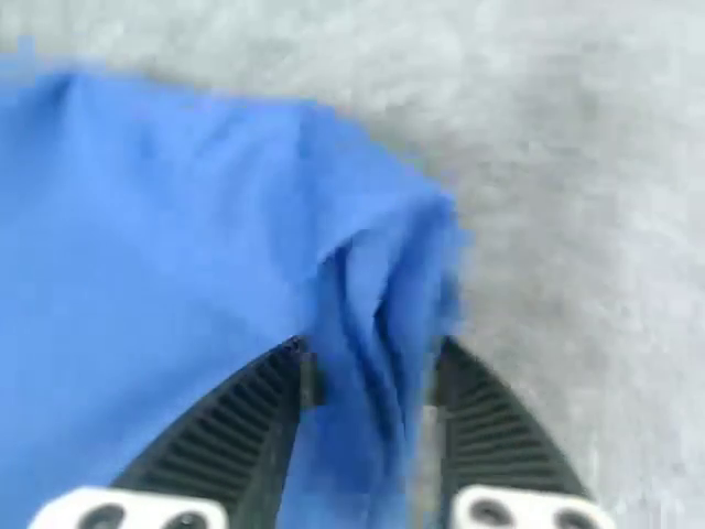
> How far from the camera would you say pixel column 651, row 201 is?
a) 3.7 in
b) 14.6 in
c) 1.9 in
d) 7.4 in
d
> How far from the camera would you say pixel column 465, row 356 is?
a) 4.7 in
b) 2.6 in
a
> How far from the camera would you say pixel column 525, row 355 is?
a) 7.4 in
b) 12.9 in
a
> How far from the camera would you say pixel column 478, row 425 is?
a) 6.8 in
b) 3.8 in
b
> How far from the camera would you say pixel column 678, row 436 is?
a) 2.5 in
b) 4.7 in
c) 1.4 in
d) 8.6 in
d
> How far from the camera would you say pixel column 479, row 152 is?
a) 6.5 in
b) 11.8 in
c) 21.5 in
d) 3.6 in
a
